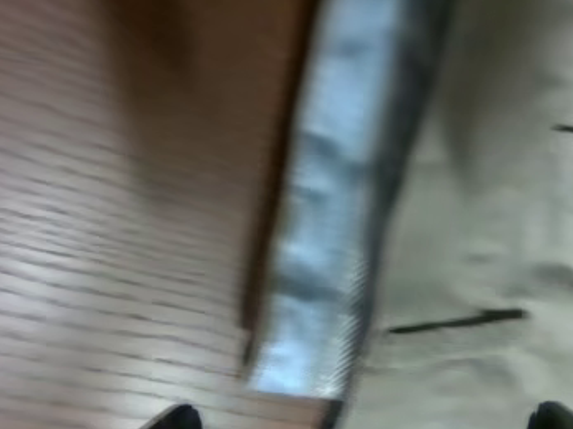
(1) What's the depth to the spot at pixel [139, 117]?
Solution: The spot at pixel [139, 117] is at a depth of 14.9 cm.
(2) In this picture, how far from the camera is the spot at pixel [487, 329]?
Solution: The spot at pixel [487, 329] lies at roughly 20.3 cm from the camera.
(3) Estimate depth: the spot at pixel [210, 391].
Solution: The camera sees the spot at pixel [210, 391] at a depth of 18.3 cm.
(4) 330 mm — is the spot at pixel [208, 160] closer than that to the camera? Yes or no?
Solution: yes
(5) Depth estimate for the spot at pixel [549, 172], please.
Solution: The spot at pixel [549, 172] lies at roughly 18.5 cm from the camera.
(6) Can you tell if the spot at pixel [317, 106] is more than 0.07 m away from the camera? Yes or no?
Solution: yes
